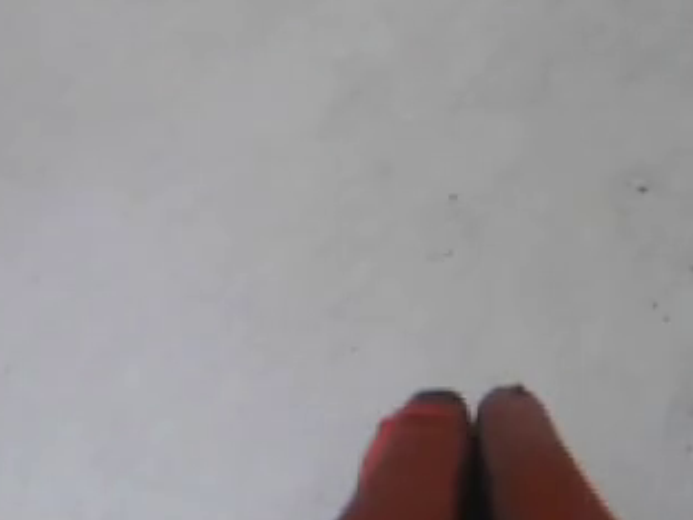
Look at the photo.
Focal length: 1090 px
Input: Report the depth value at the spot at 465,174. Report lengths in cm.
Output: Approx. 27.5 cm.
Input: How far is the spot at 460,143 from the spot at 678,432 in cm?
Output: Approx. 9.2 cm.
Input: I'd like the distance from the camera to the spot at 460,143. Report lengths in cm.
Output: Approx. 27.4 cm.
Input: Give me the range from the camera to the spot at 263,385. Report lengths in cm.
Output: Approx. 29.4 cm.
Input: how about the spot at 678,432, is it farther than 60 cm from the camera
(Y/N)
Output: N.
Input: Let me check the distance from the spot at 678,18 to the spot at 669,210. Report lengths in cm.
Output: Approx. 4.7 cm.
Input: Which is at a greater distance from the camera, the spot at 678,18 or the spot at 121,372?
Output: The spot at 121,372.
